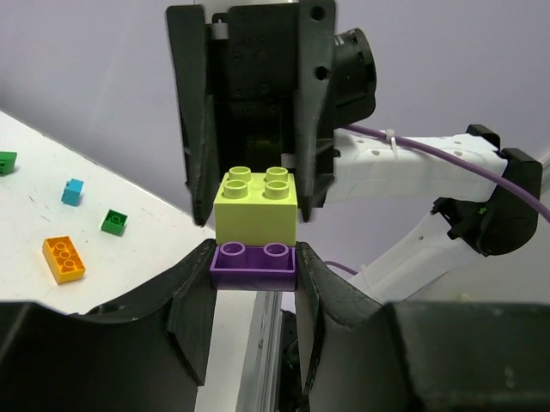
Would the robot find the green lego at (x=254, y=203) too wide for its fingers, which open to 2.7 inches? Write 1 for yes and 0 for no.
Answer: 0
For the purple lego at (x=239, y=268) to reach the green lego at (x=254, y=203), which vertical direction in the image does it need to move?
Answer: up
